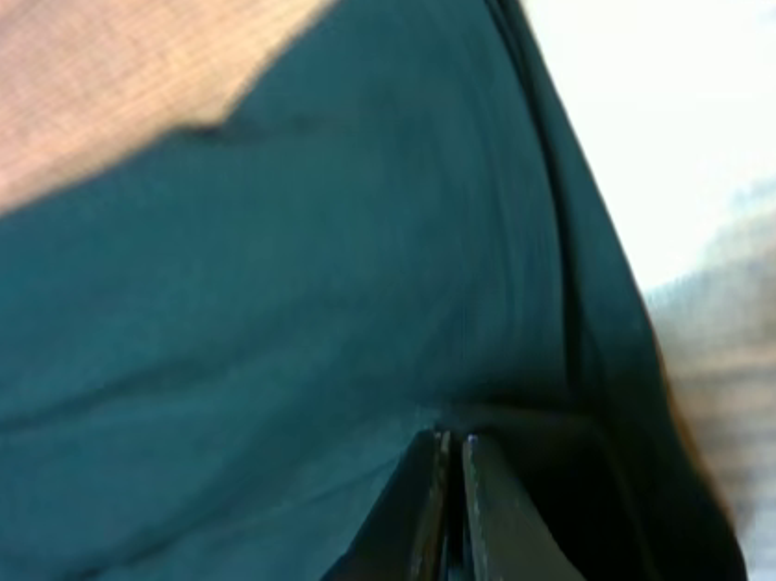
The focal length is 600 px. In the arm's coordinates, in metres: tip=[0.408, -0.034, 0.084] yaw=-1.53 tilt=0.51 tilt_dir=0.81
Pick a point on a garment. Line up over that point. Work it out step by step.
Garment: at (169, 359)
Where the gripper would land: (564, 345)
Gap right in the picture ~ -0.156 m
Gap up in the picture ~ -0.021 m
Picture right, in the arm's axes = (cos(yaw), sin(yaw)) = (cos(-1.53), sin(-1.53)) = (0.041, -0.999)
Picture up, in the arm's axes = (-sin(yaw), cos(yaw)) = (0.999, 0.041)
Move = gap right * picture right + gap up * picture up = -0.156 * (0.041, -0.999) + (-0.021) * (0.999, 0.041) = (-0.027, 0.155) m
New position = tip + move = (0.408, -0.034) + (-0.027, 0.155) = (0.381, 0.121) m
Length of the move = sqrt((-0.027)**2 + 0.155**2) = 0.157 m
Lined up to begin with (within 0.02 m)? 0.157 >= 0.02, so no
